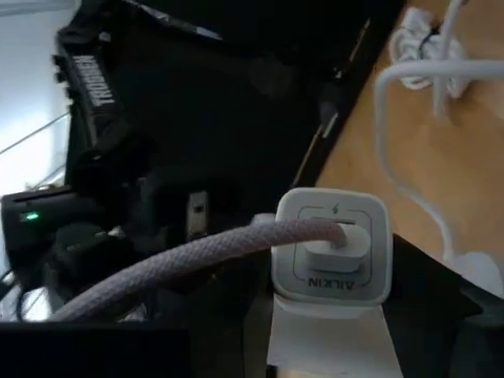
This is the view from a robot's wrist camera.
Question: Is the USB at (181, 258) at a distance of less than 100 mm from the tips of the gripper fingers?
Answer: Yes

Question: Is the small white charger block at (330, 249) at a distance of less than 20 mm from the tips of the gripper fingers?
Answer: No

